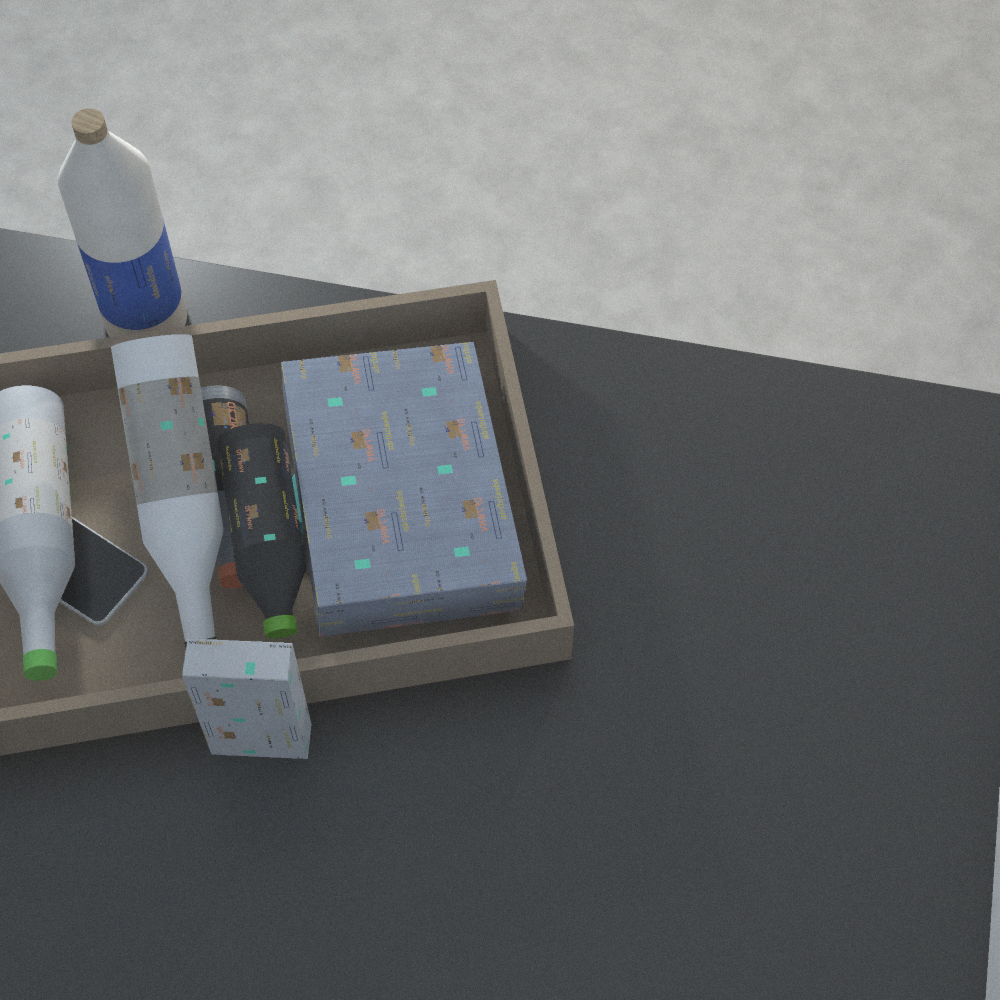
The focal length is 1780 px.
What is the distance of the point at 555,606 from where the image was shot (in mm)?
1660

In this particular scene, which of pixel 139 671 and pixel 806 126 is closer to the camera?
pixel 139 671

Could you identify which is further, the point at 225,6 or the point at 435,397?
the point at 225,6

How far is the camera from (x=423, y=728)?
1.676m

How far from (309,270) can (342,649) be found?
1.403 metres

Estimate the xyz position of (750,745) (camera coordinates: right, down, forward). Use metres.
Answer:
(0.234, 0.230, 1.668)

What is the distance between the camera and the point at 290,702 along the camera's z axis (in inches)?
60.76

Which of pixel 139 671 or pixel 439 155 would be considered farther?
pixel 439 155

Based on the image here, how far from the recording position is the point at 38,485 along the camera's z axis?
67.15 inches

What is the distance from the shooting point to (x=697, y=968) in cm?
156.6

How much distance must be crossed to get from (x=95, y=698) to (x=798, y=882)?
2.147 feet

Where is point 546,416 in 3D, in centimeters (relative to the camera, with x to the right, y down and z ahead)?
(4.8, -8.6, 184.6)

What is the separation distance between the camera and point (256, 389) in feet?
6.095

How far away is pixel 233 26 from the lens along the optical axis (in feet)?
10.735

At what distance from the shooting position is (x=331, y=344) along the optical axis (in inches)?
73.33

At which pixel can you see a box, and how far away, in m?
(248, 697), 1.538 m

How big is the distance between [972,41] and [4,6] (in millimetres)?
1780

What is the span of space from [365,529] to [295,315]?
270 millimetres
